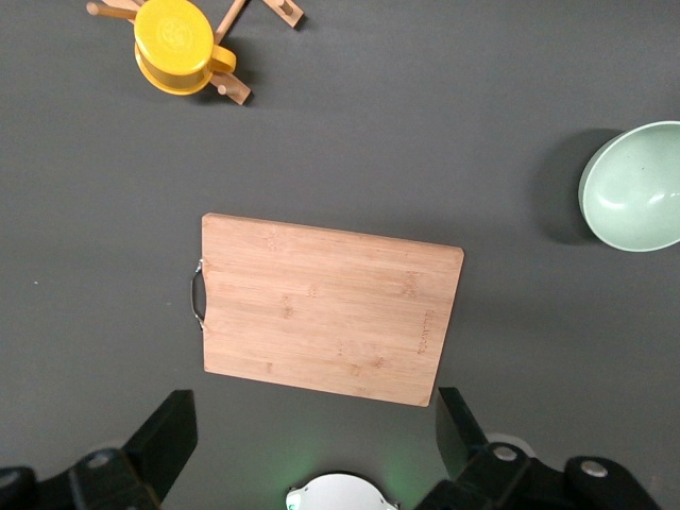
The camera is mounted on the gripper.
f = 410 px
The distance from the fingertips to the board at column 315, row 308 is 38.6cm.
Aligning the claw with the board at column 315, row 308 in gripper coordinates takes 2.8cm left and 3.7cm down.
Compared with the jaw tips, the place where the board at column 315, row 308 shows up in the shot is higher.
